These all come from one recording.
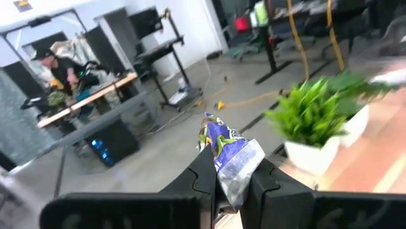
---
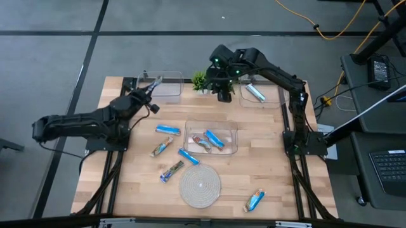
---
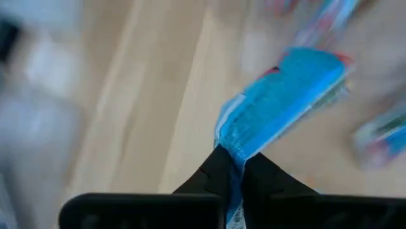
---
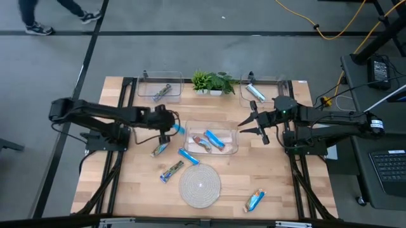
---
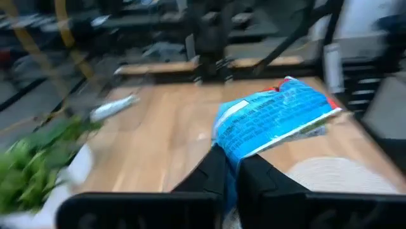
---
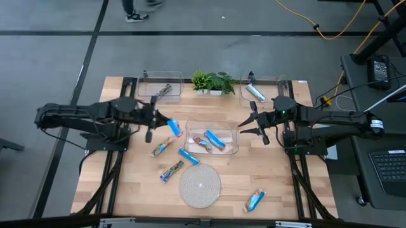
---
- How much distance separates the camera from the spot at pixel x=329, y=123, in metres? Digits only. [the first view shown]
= 0.32
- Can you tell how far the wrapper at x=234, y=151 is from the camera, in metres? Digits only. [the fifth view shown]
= 0.09
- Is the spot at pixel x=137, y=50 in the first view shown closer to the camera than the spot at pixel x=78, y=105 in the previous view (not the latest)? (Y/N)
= N.
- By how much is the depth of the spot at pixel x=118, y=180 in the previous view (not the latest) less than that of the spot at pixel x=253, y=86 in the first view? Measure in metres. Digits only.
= 2.22
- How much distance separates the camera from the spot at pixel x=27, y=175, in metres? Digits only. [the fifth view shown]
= 0.30
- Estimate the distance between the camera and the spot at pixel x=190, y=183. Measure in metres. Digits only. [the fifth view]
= 0.06
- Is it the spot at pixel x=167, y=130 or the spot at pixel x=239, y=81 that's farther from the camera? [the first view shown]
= spot at pixel x=239, y=81
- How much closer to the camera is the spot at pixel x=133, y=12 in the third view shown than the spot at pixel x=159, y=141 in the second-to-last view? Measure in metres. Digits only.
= 0.27
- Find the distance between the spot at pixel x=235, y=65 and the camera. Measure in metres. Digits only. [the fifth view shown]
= 0.80
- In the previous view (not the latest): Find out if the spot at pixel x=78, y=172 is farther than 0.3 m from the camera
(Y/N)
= Y.
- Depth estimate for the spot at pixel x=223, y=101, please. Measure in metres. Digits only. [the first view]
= 2.60
